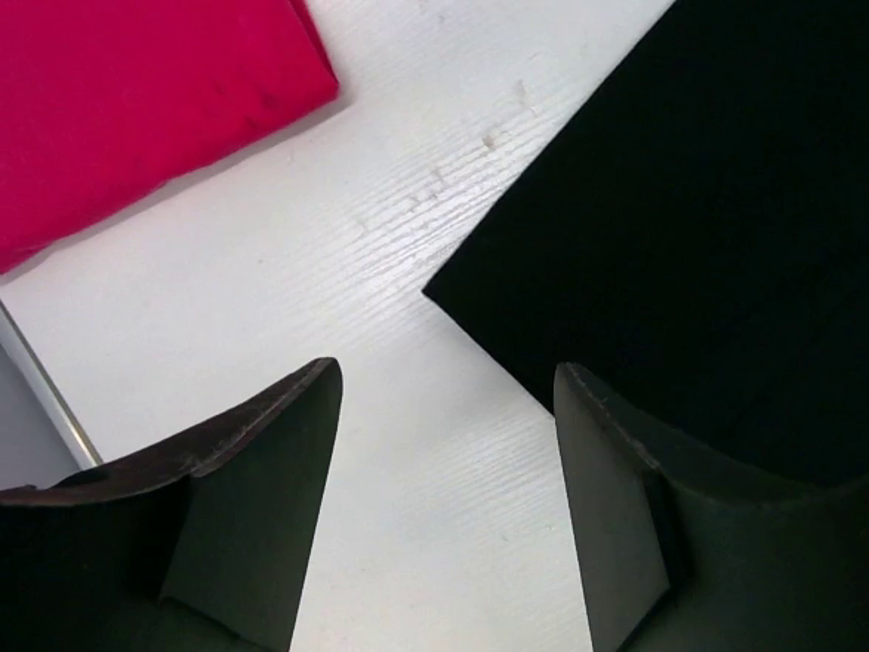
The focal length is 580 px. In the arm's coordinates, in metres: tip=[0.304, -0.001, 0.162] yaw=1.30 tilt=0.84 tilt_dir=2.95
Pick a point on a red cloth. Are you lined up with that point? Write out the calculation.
Red cloth: pixel (156, 55)
Going straight down, the gripper lands at: (482, 326)
Error right in the image ≈ -0.150 m
Error up in the image ≈ 0.125 m
Image right, in the arm's axes = (cos(yaw), sin(yaw)) = (cos(1.30), sin(1.30)) = (0.267, 0.964)
Image up, in the arm's axes = (-sin(yaw), cos(yaw)) = (-0.964, 0.267)
Move = error right × image right + error up × image up = -0.150 × (0.267, 0.964) + 0.125 × (-0.964, 0.267) = (-0.161, -0.111) m
Target = tip + move = (0.304, -0.001) + (-0.161, -0.111) = (0.143, -0.112) m
Distance to move = √((-0.161)² + (-0.111)²) = 0.196 m
Lined up (within 0.02 m)? 0.196 ≥ 0.02, so no
